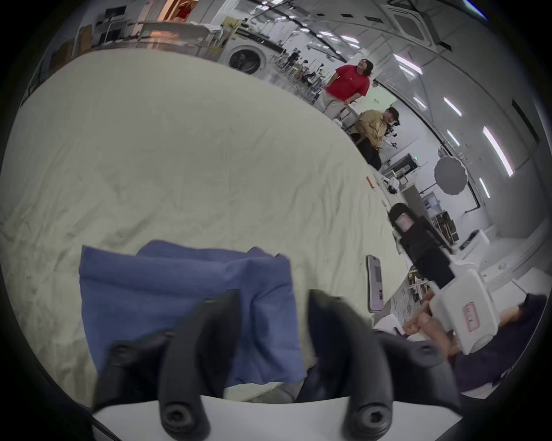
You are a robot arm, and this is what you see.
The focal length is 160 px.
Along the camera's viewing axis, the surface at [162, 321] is 0.09 meters out.
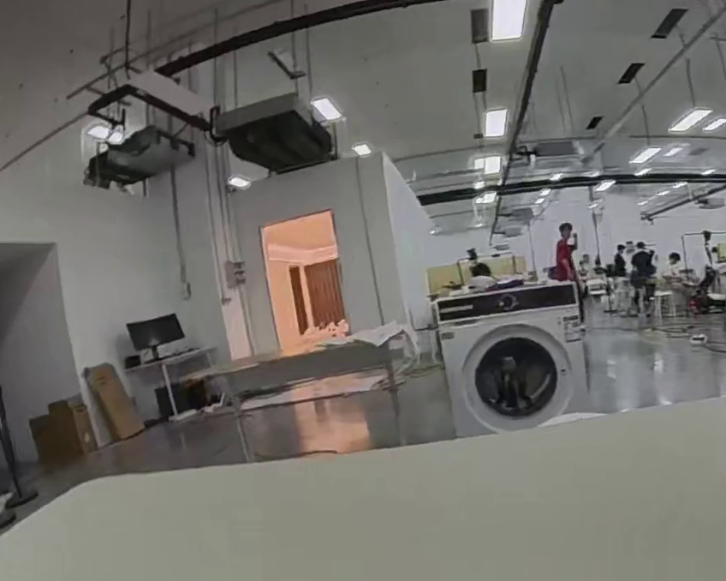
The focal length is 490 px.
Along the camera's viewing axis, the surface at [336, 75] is 8.71 meters out.
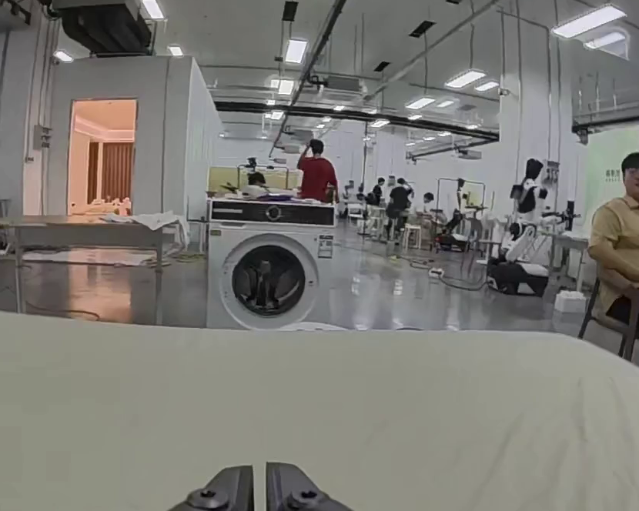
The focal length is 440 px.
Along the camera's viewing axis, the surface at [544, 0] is 6.35 meters out.
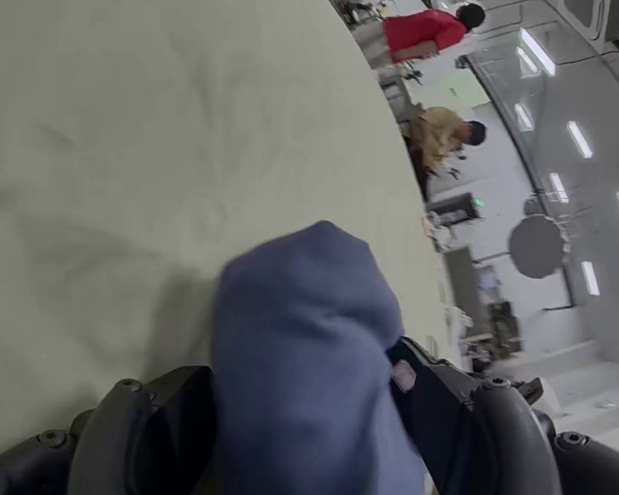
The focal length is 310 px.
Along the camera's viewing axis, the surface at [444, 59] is 6.24 meters out.
